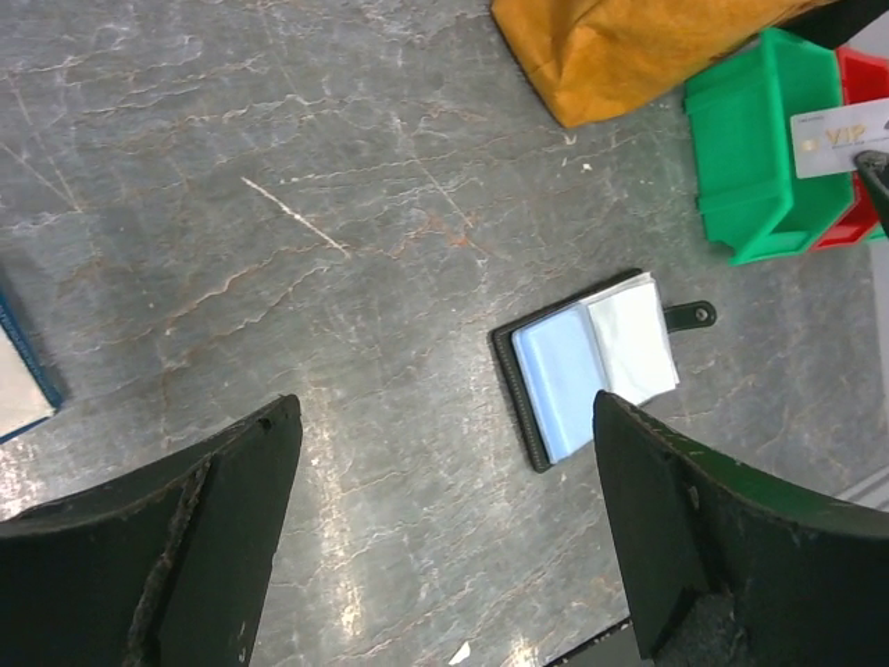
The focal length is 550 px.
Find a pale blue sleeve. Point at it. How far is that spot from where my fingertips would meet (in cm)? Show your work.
Where the fingertips would meet: at (445, 407), depth ≈ 14.9 cm
Pale blue sleeve: at (553, 378), depth ≈ 37.9 cm
Ahead = object depth − fingertip depth = 37.9 − 14.9 = 23.0 cm
Right of the fingertips ≈ 7.2 cm
Down from the fingertips ≈ 1.1 cm
Distance = √(ahead² + right² + down²) = √(23.0² + 7.2² + 1.1²) = 24.1 cm
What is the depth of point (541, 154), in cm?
39.2
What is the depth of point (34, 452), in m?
0.23
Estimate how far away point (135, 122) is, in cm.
25.6
